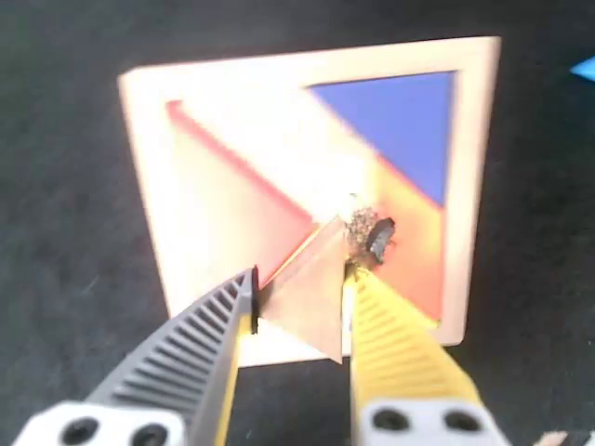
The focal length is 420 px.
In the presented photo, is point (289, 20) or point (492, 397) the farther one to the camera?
point (492, 397)

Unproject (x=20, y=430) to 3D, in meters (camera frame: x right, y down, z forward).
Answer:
(-0.132, 0.105, 0.208)

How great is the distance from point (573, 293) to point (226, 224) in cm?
14.4

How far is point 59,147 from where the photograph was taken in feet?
0.497

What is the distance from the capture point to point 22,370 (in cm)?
19.2

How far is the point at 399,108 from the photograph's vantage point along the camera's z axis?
5.58 inches

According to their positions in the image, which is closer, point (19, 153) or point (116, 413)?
point (116, 413)

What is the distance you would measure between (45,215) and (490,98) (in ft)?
0.545

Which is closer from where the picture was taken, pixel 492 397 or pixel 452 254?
pixel 452 254

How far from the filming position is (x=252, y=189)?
156 millimetres

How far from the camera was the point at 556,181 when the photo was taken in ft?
0.507

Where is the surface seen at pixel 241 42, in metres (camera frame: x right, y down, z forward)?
(-0.015, -0.057, 0.138)

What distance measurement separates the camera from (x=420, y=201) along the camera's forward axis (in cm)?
15.5

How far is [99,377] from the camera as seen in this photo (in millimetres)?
193

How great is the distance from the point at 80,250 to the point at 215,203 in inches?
2.27

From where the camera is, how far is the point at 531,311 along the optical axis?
0.585 ft

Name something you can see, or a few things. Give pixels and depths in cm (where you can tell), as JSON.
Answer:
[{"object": "tan triangle", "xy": [311, 301]}, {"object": "tray", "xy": [144, 186], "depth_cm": 15.7}]

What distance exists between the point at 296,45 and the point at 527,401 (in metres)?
0.190
